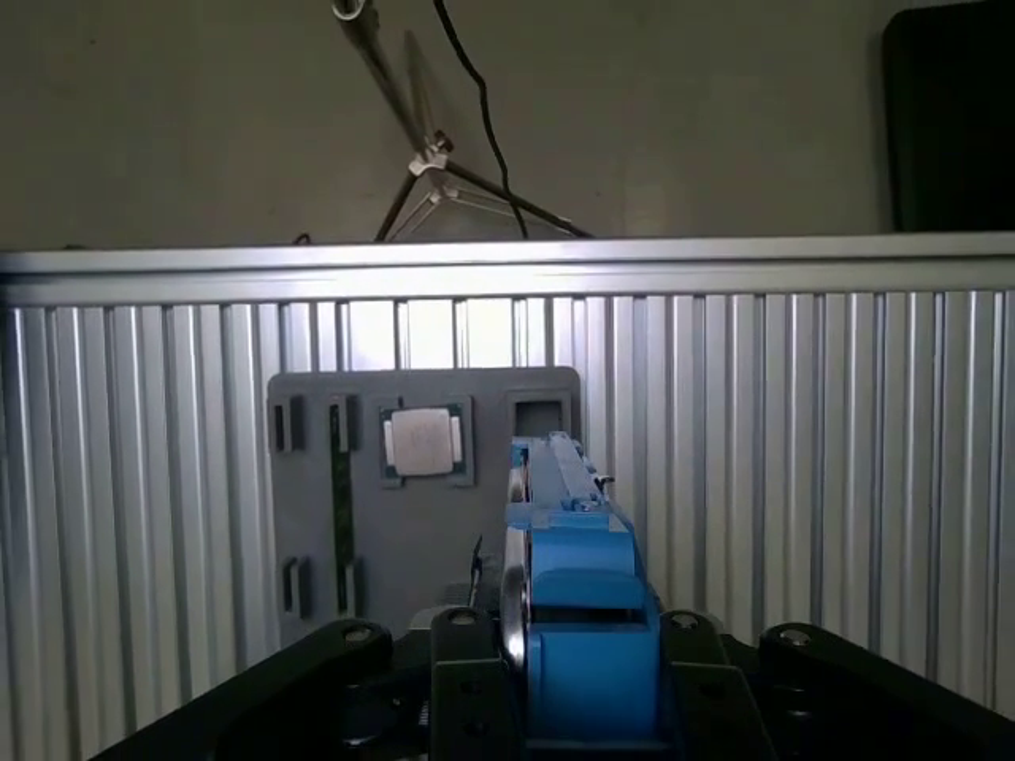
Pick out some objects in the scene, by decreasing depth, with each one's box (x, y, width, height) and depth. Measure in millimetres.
- metal tripod stand: [331, 0, 261, 243]; 1062 mm
- gray plastic board: [268, 368, 312, 277]; 415 mm
- green RAM stick: [330, 404, 25, 211]; 400 mm

